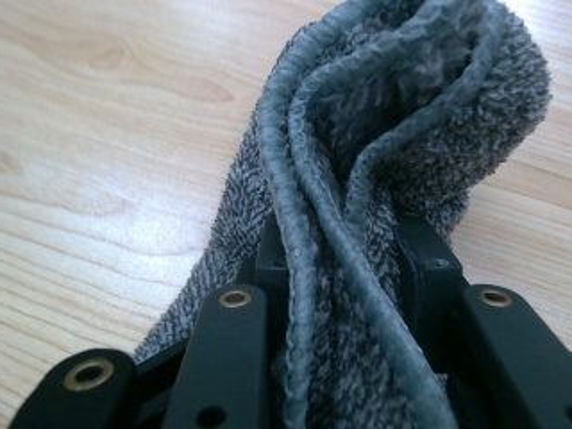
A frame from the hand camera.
Checking: how far is the cloth seen at 397,108 from my camera right now? No need to be exact.
Around 8 cm
The spot at pixel 567,129 is less than 30 cm from camera, true?
Yes
Is the spot at pixel 29,97 in front of the spot at pixel 453,345, as seen from the camera?
No
Which one is more distant from the lens: the spot at pixel 79,120 or the spot at pixel 460,394?
The spot at pixel 79,120
From this vantage point, how far off is the spot at pixel 451,320? No need to be exact.
Around 7 cm
Between the cloth seen at 397,108 and the spot at pixel 451,320, what's the distance? No need to be exact.
Around 4 cm
Find the depth of the spot at pixel 260,42. No need to be exact.
Around 17 cm
